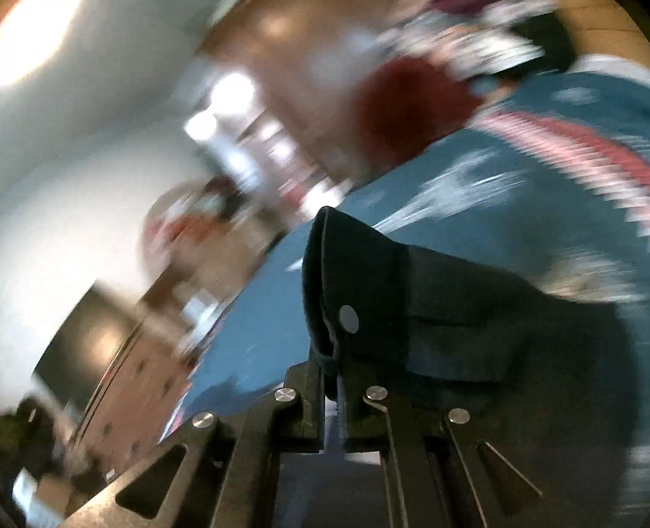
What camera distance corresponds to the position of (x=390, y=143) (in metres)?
1.169

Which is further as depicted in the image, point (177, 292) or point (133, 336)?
point (177, 292)

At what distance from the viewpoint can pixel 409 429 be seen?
61mm

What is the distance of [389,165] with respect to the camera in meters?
1.230

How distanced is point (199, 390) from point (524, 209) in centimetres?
90.0

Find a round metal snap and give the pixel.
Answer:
[349, 319]

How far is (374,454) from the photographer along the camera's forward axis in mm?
265

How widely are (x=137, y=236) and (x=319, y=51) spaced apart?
187.1 cm

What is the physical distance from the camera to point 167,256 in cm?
166.9

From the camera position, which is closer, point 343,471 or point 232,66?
point 343,471

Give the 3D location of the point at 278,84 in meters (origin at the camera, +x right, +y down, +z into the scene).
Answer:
(-0.325, -1.260, 1.530)

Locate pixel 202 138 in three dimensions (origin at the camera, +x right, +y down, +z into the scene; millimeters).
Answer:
(-1182, -1229, 2177)

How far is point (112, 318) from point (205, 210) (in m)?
1.058

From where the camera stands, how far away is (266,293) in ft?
2.777

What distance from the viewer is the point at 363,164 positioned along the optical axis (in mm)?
1305

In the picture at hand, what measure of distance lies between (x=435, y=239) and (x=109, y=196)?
7.520ft

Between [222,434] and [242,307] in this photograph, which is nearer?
[222,434]

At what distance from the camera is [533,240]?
30.7cm
